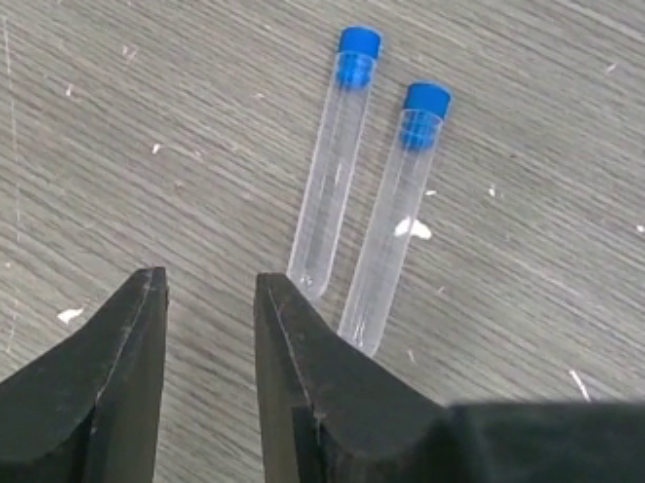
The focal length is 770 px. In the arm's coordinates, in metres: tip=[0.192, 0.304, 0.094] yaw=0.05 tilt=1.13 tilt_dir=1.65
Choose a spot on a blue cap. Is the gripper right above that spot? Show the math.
Blue cap: at (427, 102)
Going straight down, the gripper lands at: (232, 327)
Error right in the image ≈ 0.059 m
Error up in the image ≈ 0.064 m
Image right, in the arm's axes = (cos(yaw), sin(yaw)) = (cos(0.05), sin(0.05)) = (0.999, 0.050)
Image up, in the arm's axes = (-sin(yaw), cos(yaw)) = (-0.050, 0.999)
Move = error right × image right + error up × image up = 0.059 × (0.999, 0.050) + 0.064 × (-0.050, 0.999) = (0.056, 0.067) m
Target = tip + move = (0.192, 0.304) + (0.056, 0.067) = (0.248, 0.371) m
Length of the move = √(0.056² + 0.067²) = 0.087 m
Lined up (within 0.02 m)? 0.087 ≥ 0.02, so no
